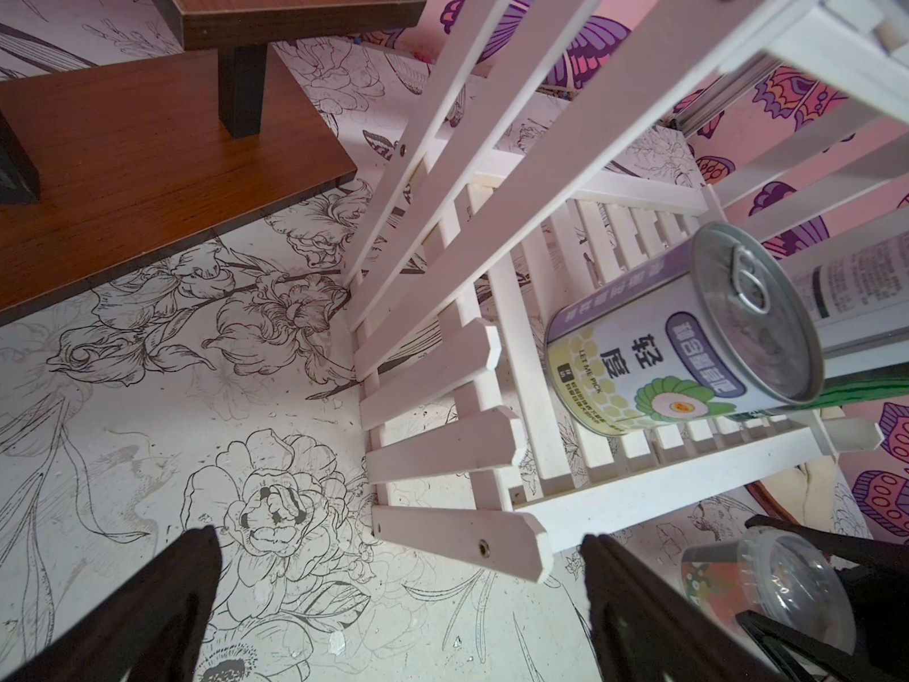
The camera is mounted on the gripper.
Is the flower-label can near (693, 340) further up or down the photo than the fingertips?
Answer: The flower-label can near (693, 340) is further up in the photo.
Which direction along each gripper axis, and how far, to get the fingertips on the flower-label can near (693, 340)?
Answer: Move the gripper 111mm to the right, 21mm up and 67mm forward.
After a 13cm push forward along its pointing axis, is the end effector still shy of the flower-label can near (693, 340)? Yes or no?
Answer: No.
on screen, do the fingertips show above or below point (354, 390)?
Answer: In the picture, the fingertips are below point (354, 390).
